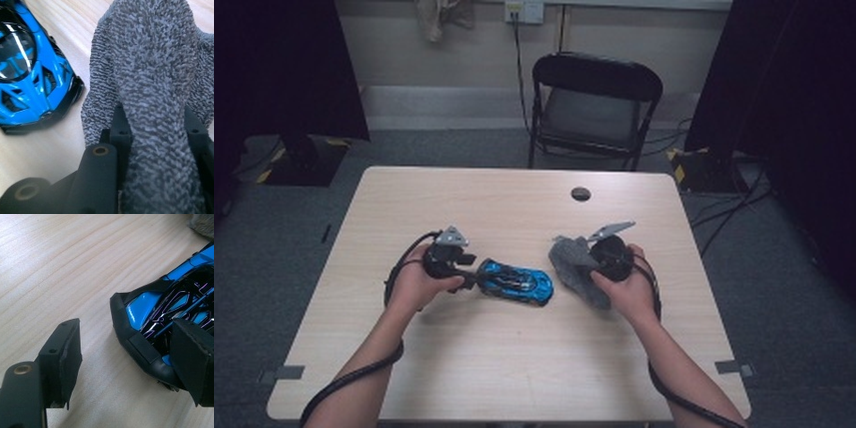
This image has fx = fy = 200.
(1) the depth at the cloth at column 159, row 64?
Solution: The depth is 7.9 cm.
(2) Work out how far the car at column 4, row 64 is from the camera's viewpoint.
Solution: Close to 15.1 cm.
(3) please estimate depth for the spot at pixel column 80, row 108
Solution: It's 16.0 cm away.
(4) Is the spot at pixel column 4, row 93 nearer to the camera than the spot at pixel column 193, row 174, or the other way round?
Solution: I'd say the spot at pixel column 193, row 174.
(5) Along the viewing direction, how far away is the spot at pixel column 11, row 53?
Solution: The spot at pixel column 11, row 53 sits about 15.2 cm away.
